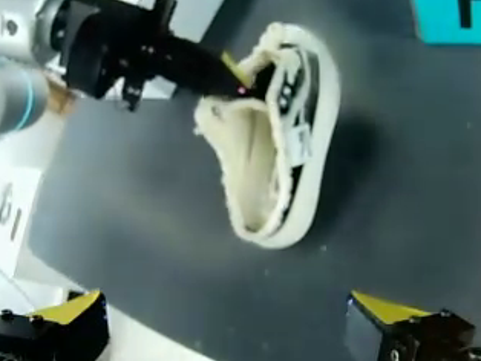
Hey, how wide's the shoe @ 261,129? 13.7 centimeters
